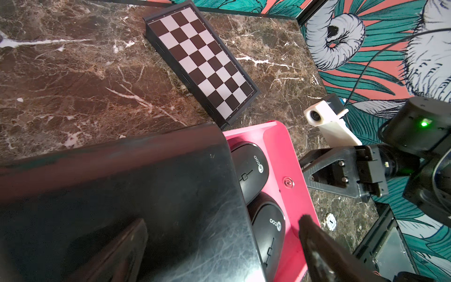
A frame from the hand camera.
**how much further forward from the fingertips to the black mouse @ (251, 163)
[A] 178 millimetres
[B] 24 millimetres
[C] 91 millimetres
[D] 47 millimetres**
[C] 91 millimetres

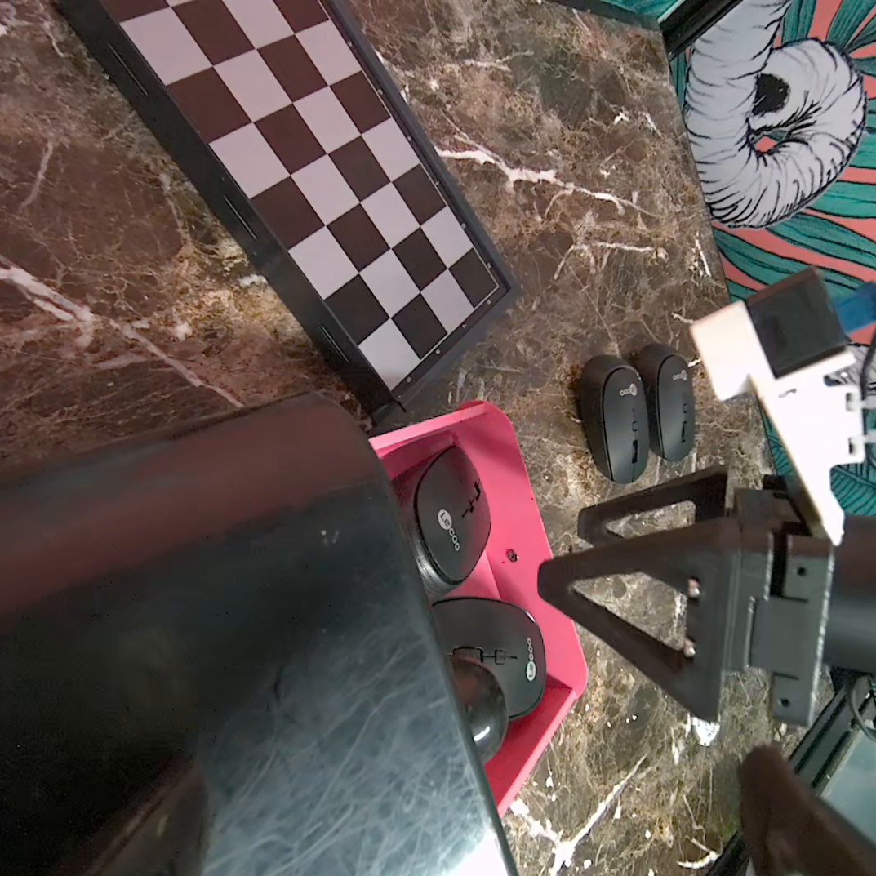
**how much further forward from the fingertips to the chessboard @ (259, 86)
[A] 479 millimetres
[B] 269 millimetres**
[B] 269 millimetres

